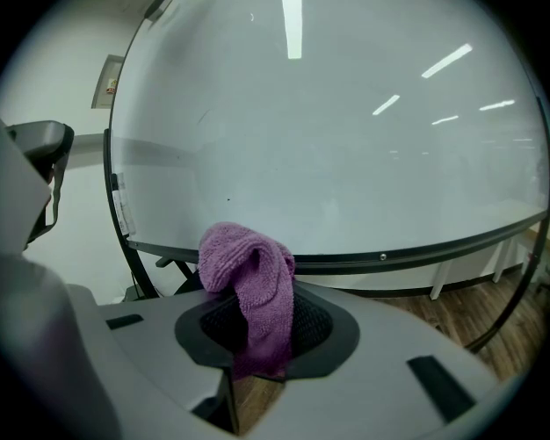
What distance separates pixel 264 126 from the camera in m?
0.308

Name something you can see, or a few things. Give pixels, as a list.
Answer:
- cloth [251,275]

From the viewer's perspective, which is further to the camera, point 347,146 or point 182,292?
point 182,292

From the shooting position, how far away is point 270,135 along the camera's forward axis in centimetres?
31.0

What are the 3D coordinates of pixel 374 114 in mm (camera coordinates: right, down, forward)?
(251, -259, 229)

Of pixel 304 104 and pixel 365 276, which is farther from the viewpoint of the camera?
pixel 365 276

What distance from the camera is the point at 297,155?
30.5 centimetres

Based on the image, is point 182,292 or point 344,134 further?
point 182,292

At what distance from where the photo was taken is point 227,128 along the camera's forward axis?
33.4cm

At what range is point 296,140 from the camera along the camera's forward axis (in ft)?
0.976

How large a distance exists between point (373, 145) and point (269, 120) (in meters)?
0.271

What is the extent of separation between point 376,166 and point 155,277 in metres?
1.443

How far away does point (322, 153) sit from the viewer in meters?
0.288

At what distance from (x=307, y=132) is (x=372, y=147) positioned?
16.5 centimetres

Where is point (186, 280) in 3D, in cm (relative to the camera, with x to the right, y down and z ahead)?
(-50.6, 35.5, 63.6)

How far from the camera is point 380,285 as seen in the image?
702 millimetres

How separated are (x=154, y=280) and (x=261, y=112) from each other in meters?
1.352

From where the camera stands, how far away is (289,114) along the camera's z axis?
285 mm
